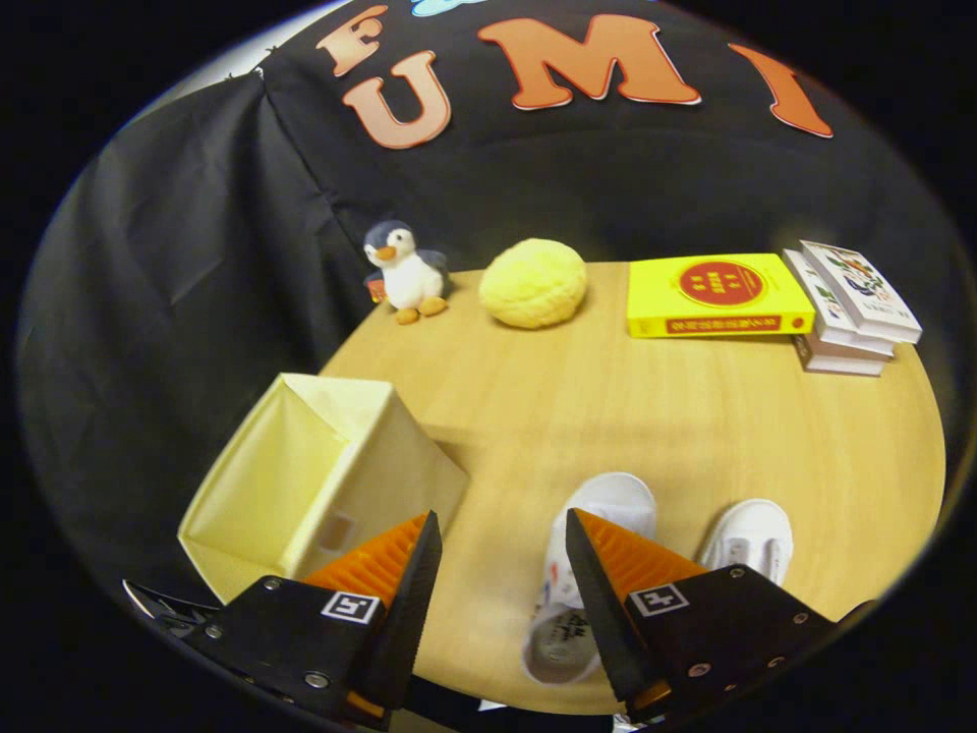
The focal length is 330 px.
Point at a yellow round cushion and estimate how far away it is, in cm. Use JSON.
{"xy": [534, 283], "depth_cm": 42.3}
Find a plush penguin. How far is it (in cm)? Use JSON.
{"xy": [406, 270], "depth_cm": 55.8}
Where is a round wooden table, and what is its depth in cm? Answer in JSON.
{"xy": [649, 406], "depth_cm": 34.5}
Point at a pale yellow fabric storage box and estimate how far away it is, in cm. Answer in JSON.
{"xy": [323, 468], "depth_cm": 37.9}
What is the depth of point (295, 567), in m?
0.15
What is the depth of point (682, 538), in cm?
23.8
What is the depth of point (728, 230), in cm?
46.2
